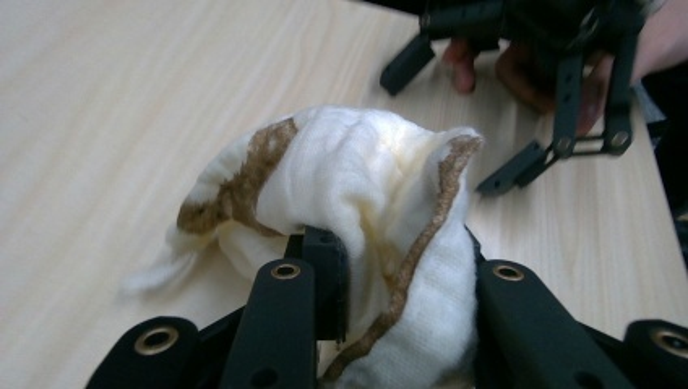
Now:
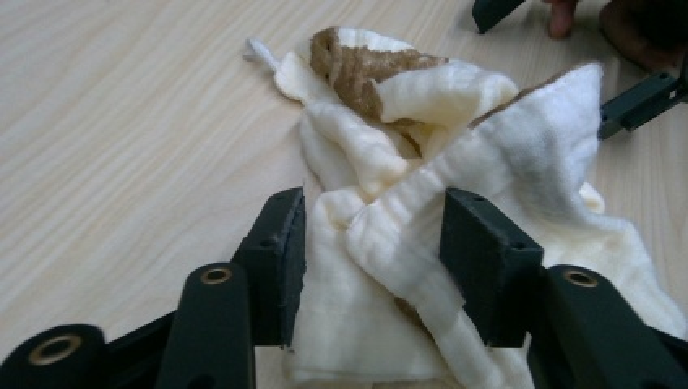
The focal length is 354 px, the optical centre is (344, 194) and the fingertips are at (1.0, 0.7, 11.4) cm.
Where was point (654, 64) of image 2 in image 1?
[544, 107]
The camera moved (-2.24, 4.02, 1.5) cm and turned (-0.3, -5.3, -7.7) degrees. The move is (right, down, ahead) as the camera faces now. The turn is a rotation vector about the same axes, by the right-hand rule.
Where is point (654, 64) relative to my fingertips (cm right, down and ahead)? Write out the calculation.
In image 1: (544, 107)
Lens distortion: small
Without the rotation = (544, 107) rotated by (0.3, 5.3, 7.7) degrees = (601, 131)
Disparity in y = 131 - 64 = 67 px
Pixels from centre = 131 - 194 = -63 px
Depth = (focal length * move down - pixels from centre * move ahead) / disparity = (354 * 4.02 - (-63) * 1.5) / 67 = (1423.08 - (-94.5)) / 67 = 1517.58 / 67 = 22.7 cm
Right of the camera: about 20.2 cm
Down from the camera: about -8.5 cm
Offset = (right, down, depth) - fingertips = (20.2, -8.5, 22.7) - (1.0, 0.7, 11.4) = (19.2, -9.2, 11.3) cm
Is that point where the fingertips would close? no
